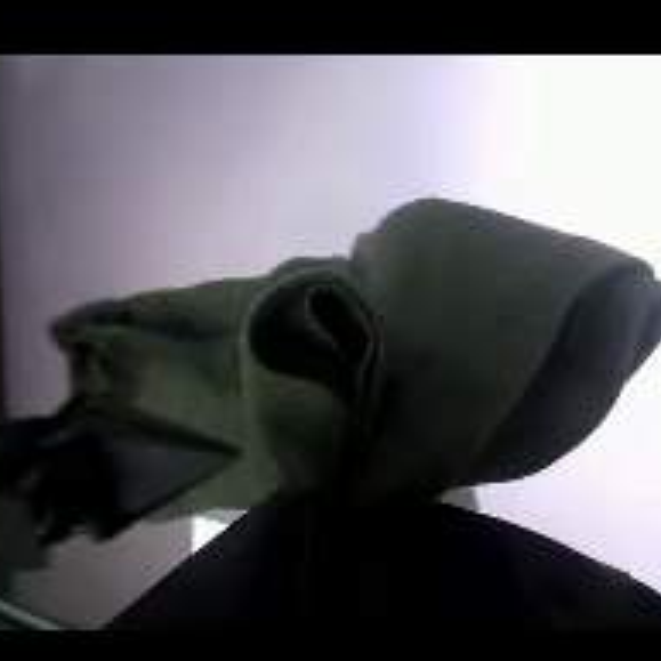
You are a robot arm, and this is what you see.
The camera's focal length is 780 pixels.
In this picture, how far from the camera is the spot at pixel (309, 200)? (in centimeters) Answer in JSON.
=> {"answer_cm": 49.3}
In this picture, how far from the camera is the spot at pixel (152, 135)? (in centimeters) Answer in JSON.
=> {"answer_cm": 59.1}
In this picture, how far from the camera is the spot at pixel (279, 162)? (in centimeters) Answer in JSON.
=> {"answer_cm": 51.0}
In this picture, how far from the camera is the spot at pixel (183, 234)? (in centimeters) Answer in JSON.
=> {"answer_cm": 56.7}
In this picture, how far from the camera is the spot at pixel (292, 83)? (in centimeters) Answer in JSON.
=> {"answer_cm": 50.5}
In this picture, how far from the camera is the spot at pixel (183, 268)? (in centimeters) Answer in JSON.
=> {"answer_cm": 56.6}
